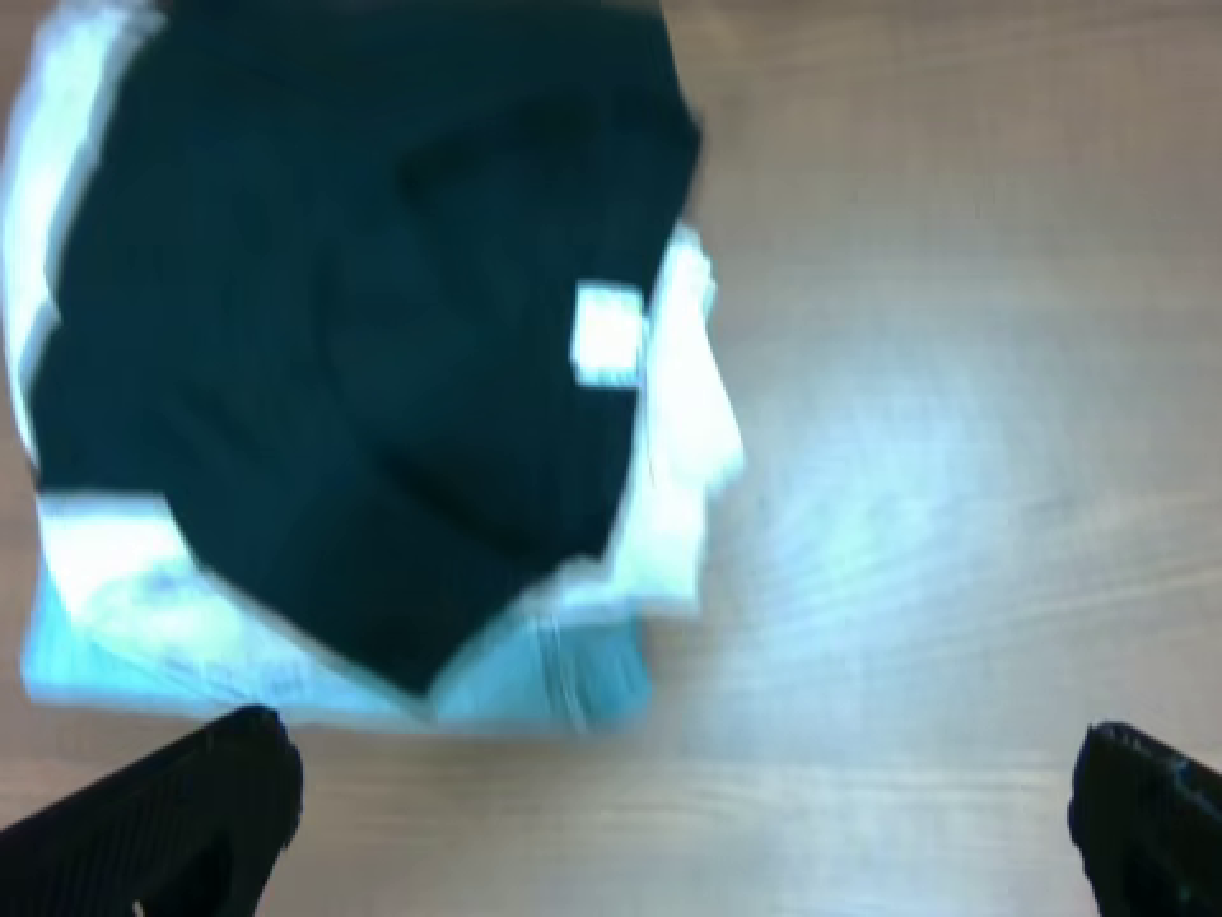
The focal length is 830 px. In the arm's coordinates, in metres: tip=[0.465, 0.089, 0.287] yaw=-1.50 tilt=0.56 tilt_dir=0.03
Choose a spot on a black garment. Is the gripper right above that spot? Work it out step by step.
Black garment: pixel (380, 169)
Spot straight below the gripper: (665, 605)
Offset right in the image ≈ -0.101 m
Offset up in the image ≈ 0.150 m
Image right, in the arm's axes = (cos(yaw), sin(yaw)) = (cos(-1.50), sin(-1.50)) = (0.071, -0.997)
Image up, in the arm's axes = (-sin(yaw), cos(yaw)) = (0.997, 0.071)
Move = offset right × image right + offset up × image up = -0.101 × (0.071, -0.997) + 0.150 × (0.997, 0.071) = (0.142, 0.111) m
Target = tip + move = (0.465, 0.089) + (0.142, 0.111) = (0.607, 0.200) m
Distance to move = √(0.142² + 0.111²) = 0.180 m
Lined up (within 0.02 m)? 0.180 ≥ 0.02, so no
